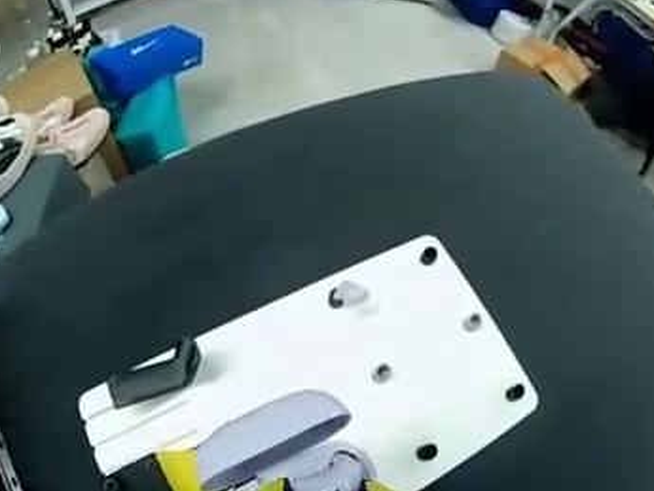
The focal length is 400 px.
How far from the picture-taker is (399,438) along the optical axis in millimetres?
230

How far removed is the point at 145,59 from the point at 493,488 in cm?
130.7

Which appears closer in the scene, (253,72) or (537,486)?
(537,486)

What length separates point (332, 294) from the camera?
0.894ft

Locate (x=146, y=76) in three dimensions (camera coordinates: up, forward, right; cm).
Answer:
(55.5, 108.8, -54.6)

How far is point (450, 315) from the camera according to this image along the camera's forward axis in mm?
279

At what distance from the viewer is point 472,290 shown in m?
0.301

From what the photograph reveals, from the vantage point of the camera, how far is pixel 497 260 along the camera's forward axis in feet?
1.048

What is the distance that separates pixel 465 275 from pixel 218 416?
214 mm

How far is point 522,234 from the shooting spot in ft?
1.110

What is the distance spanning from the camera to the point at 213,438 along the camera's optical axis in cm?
8.7

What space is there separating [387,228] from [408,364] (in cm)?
11.7

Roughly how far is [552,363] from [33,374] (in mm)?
415

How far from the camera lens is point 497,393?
25.0 cm

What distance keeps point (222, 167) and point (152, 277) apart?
121 millimetres

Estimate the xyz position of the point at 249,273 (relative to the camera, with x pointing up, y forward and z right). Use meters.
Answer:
(-0.020, 0.295, -0.058)

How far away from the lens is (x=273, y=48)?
184.5 cm

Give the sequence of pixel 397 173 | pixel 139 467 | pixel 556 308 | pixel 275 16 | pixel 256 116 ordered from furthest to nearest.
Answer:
pixel 275 16, pixel 256 116, pixel 397 173, pixel 556 308, pixel 139 467

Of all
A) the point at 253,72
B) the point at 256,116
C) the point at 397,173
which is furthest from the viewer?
the point at 253,72

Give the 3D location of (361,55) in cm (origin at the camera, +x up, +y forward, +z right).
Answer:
(96.1, 184.5, 16.5)

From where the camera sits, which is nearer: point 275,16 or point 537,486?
point 537,486

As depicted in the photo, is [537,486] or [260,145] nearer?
[537,486]

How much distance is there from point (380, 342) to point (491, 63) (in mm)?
2230
